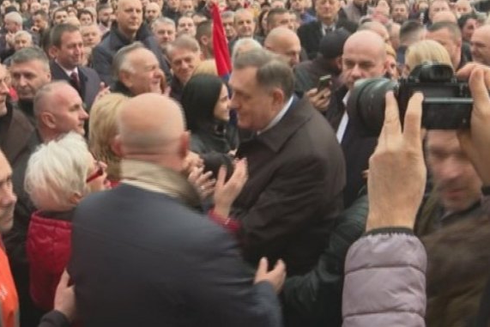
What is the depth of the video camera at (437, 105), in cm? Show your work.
Edge pixels: (347, 105), (471, 95)
Physical span ≈ 30.9 cm
Apparent span = √((471 − 347)² + (105 − 95)²) = 124 px
Focal length ≈ 990 px
Depth = focal length × physical span ÷ apparent span = 990 × 30.9 ÷ 124 = 246.7 cm
